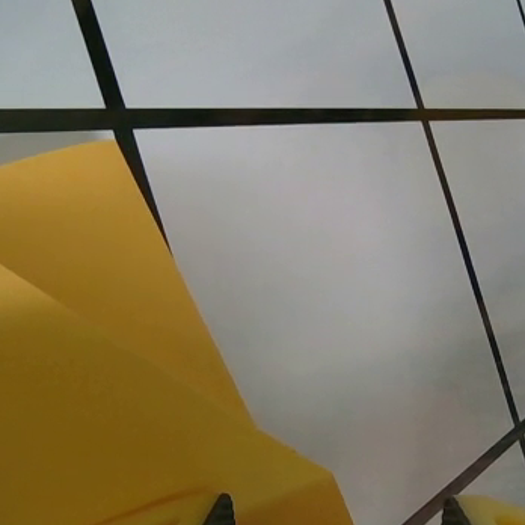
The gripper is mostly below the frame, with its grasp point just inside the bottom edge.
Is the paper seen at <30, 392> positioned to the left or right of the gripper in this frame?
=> left
